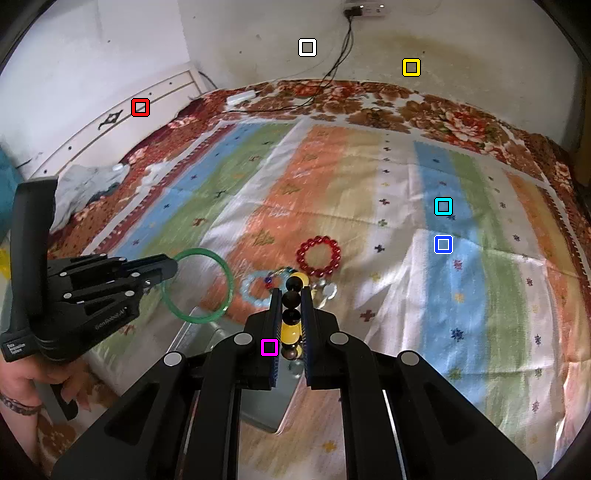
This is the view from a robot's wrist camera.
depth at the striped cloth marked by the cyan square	38.7 centimeters
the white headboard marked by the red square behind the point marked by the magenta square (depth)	68.0 centimeters
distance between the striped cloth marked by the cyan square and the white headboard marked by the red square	124.2 centimeters
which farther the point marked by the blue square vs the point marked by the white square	the point marked by the white square
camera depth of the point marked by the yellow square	64.2 centimeters
